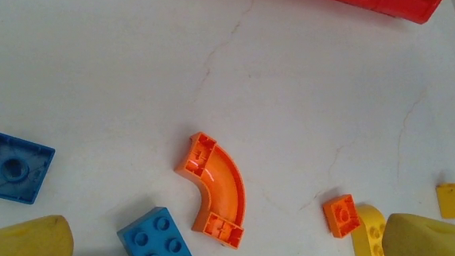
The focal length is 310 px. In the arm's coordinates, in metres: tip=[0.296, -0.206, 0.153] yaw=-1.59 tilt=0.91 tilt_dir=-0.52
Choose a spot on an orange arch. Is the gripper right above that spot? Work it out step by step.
Orange arch: pixel (215, 190)
Where the gripper would land: (118, 224)
Gap right in the picture ≈ 0.067 m
Gap up in the picture ≈ 0.024 m
Picture right, in the arm's axes = (cos(yaw), sin(yaw)) = (cos(-1.59), sin(-1.59)) = (-0.019, -1.000)
Picture up, in the arm's axes = (-sin(yaw), cos(yaw)) = (1.000, -0.019)
Move = gap right × picture right + gap up × picture up = 0.067 × (-0.019, -1.000) + 0.024 × (1.000, -0.019) = (0.023, -0.067) m
Goal = tip + move = (0.296, -0.206) + (0.023, -0.067) = (0.319, -0.273) m
Distance to move = √(0.023² + (-0.067)²) = 0.071 m
Lined up (within 0.02 m)? 0.071 ≥ 0.02, so no
